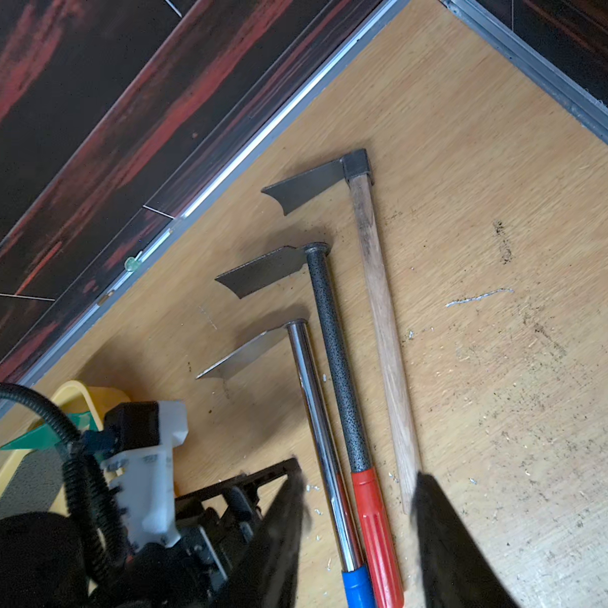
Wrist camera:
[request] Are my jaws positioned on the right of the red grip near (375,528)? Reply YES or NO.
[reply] NO.
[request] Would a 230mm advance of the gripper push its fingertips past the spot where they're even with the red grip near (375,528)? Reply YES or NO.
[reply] YES.
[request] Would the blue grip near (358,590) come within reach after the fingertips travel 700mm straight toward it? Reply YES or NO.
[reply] YES.
